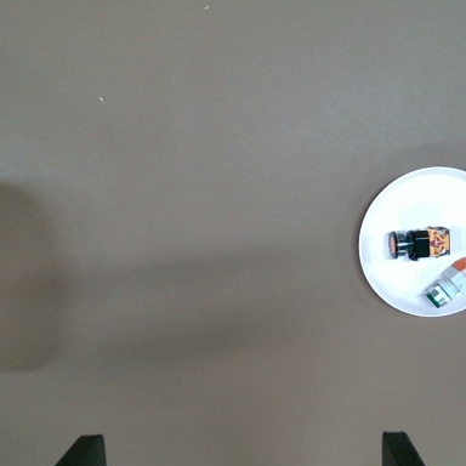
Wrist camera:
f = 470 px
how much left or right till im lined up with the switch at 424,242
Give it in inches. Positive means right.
+7.6

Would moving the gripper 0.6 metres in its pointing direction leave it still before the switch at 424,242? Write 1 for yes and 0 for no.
0

